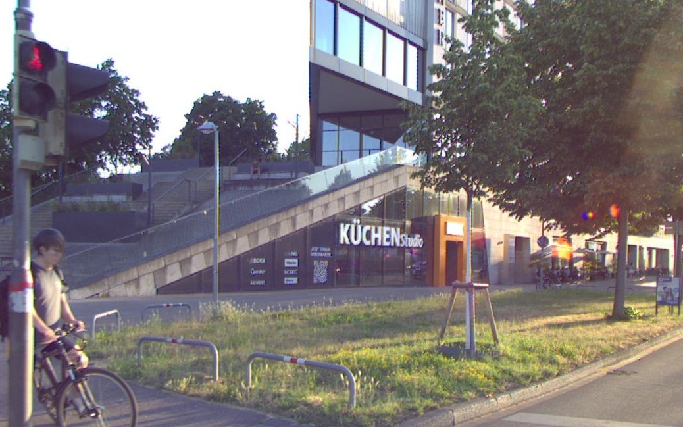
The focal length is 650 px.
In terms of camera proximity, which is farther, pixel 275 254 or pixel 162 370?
pixel 275 254

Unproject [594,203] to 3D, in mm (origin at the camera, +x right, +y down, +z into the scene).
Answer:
(6450, -201, 17543)

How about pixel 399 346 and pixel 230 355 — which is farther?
pixel 399 346

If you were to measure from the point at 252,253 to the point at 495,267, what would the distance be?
23706 mm

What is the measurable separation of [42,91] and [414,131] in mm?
7000

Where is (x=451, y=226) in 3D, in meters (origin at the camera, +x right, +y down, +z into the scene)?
(6.31, 0.77, 38.86)

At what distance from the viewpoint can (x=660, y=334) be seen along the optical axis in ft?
49.3

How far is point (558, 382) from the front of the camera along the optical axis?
9078 millimetres

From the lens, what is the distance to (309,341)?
10.9m

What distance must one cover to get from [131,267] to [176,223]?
545 centimetres

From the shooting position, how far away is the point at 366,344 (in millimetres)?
10968

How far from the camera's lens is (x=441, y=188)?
10422 mm

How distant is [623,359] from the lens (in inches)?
471

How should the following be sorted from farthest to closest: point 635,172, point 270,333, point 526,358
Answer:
1. point 635,172
2. point 270,333
3. point 526,358

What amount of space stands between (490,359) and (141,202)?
76.2 feet

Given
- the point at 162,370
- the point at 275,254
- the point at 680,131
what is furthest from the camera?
the point at 275,254

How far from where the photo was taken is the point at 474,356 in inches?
377

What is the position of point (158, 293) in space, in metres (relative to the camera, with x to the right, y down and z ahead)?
(-6.56, 2.74, 22.81)

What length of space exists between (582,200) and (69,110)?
16.0m

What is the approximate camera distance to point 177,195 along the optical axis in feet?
104

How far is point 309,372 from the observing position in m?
7.91

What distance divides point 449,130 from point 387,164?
24826 millimetres
